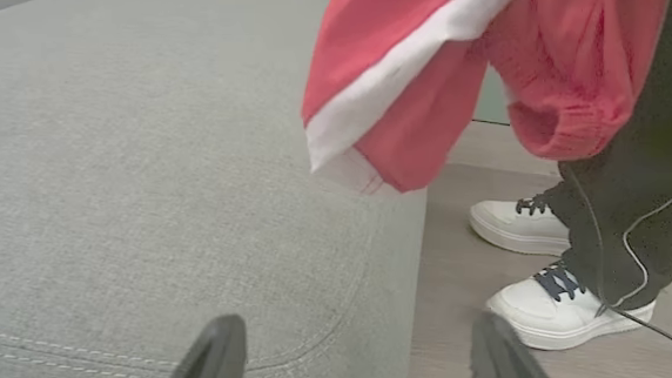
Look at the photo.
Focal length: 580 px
The point at x=462, y=299 is how far from the point at x=458, y=82, in meters? Round it.
I'd say 0.69 m.
Report the point-to-point distance between the point at x=611, y=31 and the point at x=485, y=166. Measure in meters. Round it.
Estimated: 1.16 m.
The point at x=611, y=31 or the point at x=136, y=33: which one is nearer the camera?
The closer one is the point at x=611, y=31.
In terms of depth, which comes first from the camera: the point at x=175, y=250 or the point at x=478, y=140?
The point at x=175, y=250 is in front.
distance camera the point at x=485, y=166
Measure in meters. Round it.
Somewhere near 1.36 m.
The point at x=458, y=82: more than 0.1 m from the lens or not? Return a boolean.
True
How far away from the viewer does the point at x=462, y=299 sit, in meters? Round it.
0.89 m, roughly.
